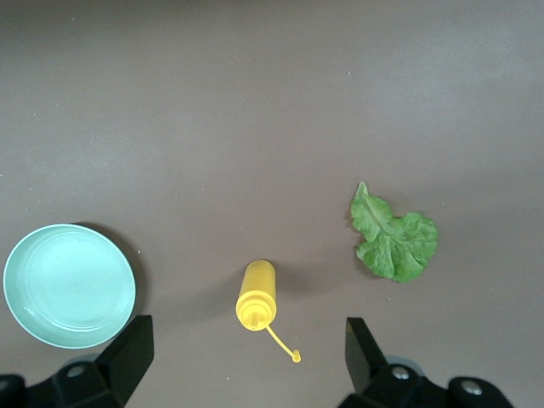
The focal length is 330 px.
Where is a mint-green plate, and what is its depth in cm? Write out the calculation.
Position in the image: (70, 286)
Endpoints: (69, 224), (69, 348)
Apparent size = 348 - 224 = 124 px
Physical size: about 19.6 cm
Distance = focal length * physical size / apparent size = 330 * 19.6 / 124 = 52.2 cm
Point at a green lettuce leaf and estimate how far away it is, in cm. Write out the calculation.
Position in the image: (399, 246)
Endpoints: (353, 219), (427, 260)
Apparent size = sqrt((427 - 353)^2 + (260 - 219)^2) = 85 px
Physical size: about 13.7 cm
Distance = focal length * physical size / apparent size = 330 * 13.7 / 85 = 53.2 cm
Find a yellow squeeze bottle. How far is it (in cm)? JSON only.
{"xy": [256, 305], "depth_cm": 37.2}
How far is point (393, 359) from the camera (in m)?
0.537
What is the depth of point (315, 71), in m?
0.481
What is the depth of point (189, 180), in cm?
50.1
